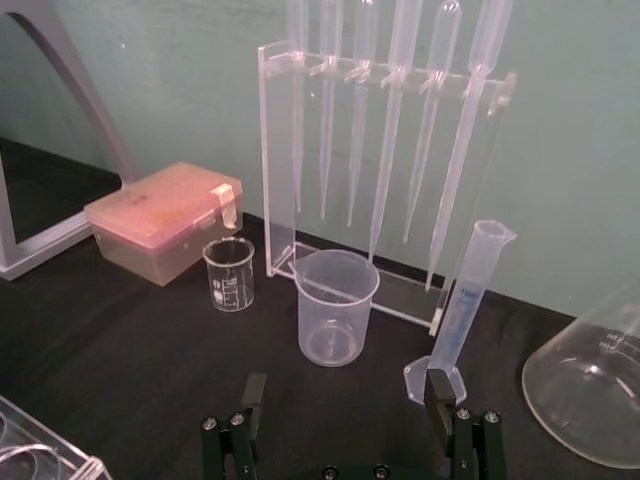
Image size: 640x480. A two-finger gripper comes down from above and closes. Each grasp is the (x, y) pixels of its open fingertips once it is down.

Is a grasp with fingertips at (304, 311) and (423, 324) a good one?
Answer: No

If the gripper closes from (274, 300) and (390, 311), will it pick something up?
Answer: Yes

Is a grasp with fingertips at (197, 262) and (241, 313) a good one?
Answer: Yes

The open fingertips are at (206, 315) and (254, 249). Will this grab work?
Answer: No

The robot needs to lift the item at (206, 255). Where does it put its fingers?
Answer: [[179, 284], [281, 288]]

